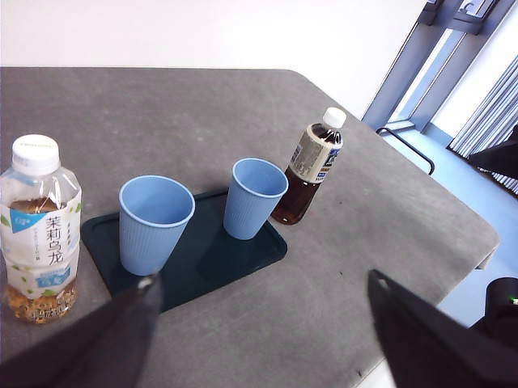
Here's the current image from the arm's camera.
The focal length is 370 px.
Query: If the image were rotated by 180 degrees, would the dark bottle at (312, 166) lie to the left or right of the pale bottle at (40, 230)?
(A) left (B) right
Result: A
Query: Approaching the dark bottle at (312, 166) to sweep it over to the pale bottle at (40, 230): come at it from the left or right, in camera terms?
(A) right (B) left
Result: A
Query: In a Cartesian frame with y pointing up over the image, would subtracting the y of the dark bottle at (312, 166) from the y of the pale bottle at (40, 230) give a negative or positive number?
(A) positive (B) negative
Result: B
